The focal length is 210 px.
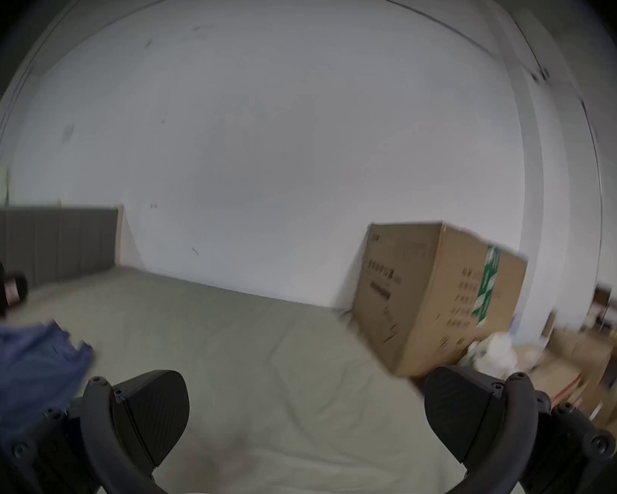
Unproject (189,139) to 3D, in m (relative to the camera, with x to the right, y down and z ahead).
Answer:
(-0.684, -0.636, 1.034)

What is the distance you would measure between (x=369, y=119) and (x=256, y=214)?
847 millimetres

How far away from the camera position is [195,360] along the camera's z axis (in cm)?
45.8

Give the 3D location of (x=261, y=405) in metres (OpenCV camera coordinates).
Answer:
(-0.103, 0.340, 0.373)

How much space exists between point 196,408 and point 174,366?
147mm

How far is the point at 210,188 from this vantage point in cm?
107.3

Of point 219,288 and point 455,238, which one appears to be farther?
point 219,288

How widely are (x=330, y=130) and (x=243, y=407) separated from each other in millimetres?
1247

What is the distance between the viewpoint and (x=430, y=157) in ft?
3.684

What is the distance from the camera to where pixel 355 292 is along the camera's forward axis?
1158mm

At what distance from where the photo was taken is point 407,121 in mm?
1092

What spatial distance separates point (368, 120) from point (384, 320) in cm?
106.7

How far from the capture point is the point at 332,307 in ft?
3.758

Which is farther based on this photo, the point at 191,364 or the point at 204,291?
the point at 204,291

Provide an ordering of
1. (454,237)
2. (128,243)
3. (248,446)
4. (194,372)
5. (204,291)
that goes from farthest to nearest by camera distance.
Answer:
(128,243), (204,291), (454,237), (194,372), (248,446)

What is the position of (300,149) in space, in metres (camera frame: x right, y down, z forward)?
(-0.044, -0.525, 1.086)

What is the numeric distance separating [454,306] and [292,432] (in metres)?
0.578

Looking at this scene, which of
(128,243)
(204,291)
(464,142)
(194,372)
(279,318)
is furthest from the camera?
(464,142)

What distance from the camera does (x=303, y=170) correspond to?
109.9cm

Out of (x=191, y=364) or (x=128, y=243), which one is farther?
(x=128, y=243)

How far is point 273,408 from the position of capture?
14.65 inches

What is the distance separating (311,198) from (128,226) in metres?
1.149

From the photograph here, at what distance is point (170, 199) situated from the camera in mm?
1058
